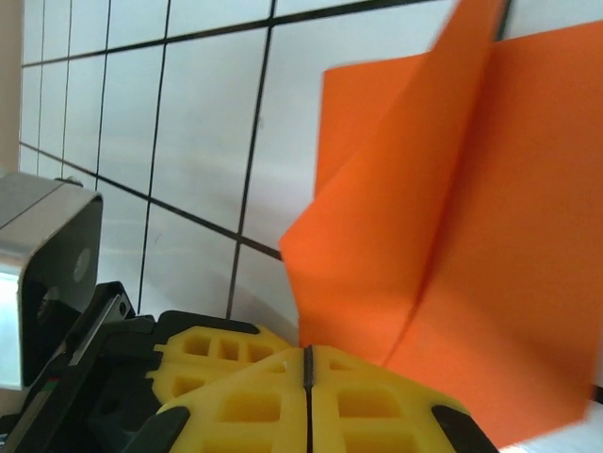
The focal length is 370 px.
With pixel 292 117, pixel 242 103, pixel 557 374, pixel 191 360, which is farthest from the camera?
pixel 242 103

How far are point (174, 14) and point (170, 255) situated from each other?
146mm

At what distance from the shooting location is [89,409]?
11.6 cm

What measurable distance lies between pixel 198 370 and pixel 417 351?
2.92 inches

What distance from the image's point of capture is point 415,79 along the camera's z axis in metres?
0.12

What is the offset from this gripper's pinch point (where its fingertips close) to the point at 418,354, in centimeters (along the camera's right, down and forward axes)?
(3.6, 0.6, 2.8)

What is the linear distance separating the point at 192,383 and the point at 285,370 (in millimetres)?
59

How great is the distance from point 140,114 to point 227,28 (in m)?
0.10

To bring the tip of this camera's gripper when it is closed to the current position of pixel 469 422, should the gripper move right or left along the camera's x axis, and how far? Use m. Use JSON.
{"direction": "right", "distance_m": 0.025}

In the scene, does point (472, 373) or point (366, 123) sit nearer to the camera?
point (472, 373)

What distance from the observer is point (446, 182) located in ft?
0.37

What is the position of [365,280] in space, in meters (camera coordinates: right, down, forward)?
(0.022, 0.017, 0.129)

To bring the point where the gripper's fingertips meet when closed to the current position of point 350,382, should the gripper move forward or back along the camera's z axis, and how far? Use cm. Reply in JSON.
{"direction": "back", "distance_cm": 2.2}

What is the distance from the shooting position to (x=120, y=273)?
0.935ft

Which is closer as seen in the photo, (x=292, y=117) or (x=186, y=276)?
(x=292, y=117)

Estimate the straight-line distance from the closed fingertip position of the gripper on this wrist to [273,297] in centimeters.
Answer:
7.7

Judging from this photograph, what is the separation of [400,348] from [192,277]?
13.1 centimetres

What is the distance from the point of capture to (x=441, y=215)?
0.12 m

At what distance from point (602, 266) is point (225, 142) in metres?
0.16

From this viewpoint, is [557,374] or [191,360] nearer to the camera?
[557,374]

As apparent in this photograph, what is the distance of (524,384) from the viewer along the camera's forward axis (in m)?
0.10

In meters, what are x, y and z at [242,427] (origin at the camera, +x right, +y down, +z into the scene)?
(-0.009, 0.031, 0.059)

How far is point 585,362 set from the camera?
9.1cm

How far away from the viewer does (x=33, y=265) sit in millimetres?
89

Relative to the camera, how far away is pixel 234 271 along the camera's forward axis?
0.19 meters

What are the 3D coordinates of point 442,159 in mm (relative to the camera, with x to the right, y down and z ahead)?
(43, -22, 112)

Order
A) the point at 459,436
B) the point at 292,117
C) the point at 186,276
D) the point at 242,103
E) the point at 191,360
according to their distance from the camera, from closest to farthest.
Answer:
the point at 459,436, the point at 191,360, the point at 292,117, the point at 242,103, the point at 186,276
